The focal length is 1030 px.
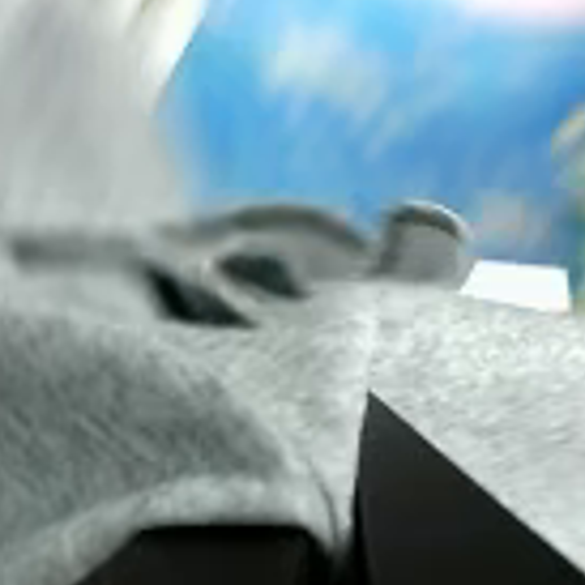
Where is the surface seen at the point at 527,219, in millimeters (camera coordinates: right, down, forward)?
(181, -56, 787)

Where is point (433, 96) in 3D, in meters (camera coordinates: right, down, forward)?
(0.104, -0.146, 0.755)

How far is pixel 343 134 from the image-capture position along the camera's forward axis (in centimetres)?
68.8

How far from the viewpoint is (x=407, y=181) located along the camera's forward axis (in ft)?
2.349

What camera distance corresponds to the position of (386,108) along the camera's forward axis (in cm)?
71.6

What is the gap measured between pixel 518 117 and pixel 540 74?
64 mm

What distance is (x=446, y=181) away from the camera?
741 mm

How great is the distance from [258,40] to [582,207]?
0.327 metres

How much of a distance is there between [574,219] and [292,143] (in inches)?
11.27

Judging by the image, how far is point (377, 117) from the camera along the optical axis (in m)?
0.709

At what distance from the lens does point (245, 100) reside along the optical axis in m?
0.636

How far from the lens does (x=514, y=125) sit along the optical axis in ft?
2.647

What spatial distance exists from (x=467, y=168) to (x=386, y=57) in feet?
0.337

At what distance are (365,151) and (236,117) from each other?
108mm

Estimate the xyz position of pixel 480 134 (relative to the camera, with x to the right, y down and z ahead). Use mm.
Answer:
(143, -121, 778)

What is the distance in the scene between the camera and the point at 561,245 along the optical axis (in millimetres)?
805

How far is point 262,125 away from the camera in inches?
25.22

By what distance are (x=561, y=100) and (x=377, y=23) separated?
0.684 ft
